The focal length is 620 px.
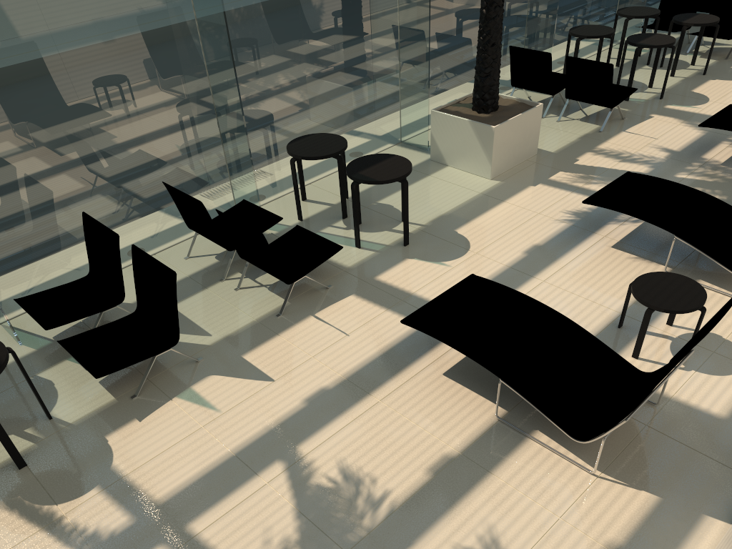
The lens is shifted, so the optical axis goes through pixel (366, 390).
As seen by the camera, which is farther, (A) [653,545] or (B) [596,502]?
(B) [596,502]

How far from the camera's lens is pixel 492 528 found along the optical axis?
4011 millimetres

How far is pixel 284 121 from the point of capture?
287 inches

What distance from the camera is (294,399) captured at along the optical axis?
197 inches

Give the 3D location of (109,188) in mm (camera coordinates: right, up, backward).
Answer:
(-2550, 2006, -6185)

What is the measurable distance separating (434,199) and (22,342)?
472 cm

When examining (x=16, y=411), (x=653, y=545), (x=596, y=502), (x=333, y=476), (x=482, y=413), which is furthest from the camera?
(x=16, y=411)

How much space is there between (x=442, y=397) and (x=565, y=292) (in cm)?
187

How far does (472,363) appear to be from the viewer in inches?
205

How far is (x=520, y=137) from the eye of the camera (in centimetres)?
779

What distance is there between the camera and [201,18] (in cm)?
596

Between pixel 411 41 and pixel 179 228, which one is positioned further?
pixel 411 41

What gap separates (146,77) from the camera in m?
5.95

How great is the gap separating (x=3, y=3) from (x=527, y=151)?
5870mm

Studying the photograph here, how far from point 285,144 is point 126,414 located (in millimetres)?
4079

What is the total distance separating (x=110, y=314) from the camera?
607 cm

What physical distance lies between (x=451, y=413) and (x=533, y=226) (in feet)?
10.1

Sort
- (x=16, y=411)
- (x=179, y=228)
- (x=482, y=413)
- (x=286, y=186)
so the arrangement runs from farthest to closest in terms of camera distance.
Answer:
(x=286, y=186) > (x=179, y=228) > (x=16, y=411) > (x=482, y=413)

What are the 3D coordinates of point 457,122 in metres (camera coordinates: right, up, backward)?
(1.13, 3.30, -7.67)

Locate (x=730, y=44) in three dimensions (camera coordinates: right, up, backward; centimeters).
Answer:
(661, 627, -1130)

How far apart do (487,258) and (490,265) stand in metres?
0.14

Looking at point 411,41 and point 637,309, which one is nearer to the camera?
point 637,309

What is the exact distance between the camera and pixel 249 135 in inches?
277
